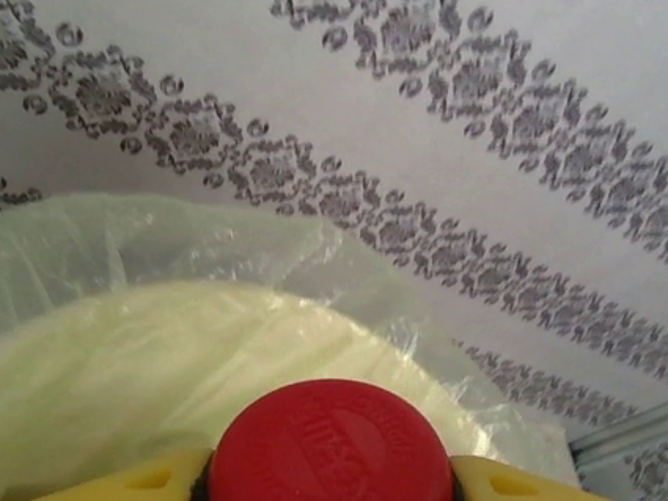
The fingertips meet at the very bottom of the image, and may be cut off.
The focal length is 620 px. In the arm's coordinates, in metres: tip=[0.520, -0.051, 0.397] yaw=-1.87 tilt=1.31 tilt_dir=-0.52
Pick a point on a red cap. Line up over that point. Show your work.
Red cap: pixel (332, 479)
Where the gripper would land: (332, 483)
Offset right in the image ≈ -0.011 m
Offset up in the image ≈ -0.008 m
Image right, in the arm's axes = (cos(yaw), sin(yaw)) = (cos(-1.87), sin(-1.87)) = (-0.295, -0.956)
Image up, in the arm's axes = (-sin(yaw), cos(yaw)) = (0.956, -0.295)
Move = offset right × image right + offset up × image up = -0.011 × (-0.295, -0.956) + (-0.008) × (0.956, -0.295) = (-0.004, 0.013) m
New position = tip + move = (0.520, -0.051) + (-0.004, 0.013) = (0.516, -0.038) m
Length of the move = √((-0.004)² + 0.013²) = 0.014 m
Lined up already (within 0.02 m)? 0.014 < 0.02, so yes
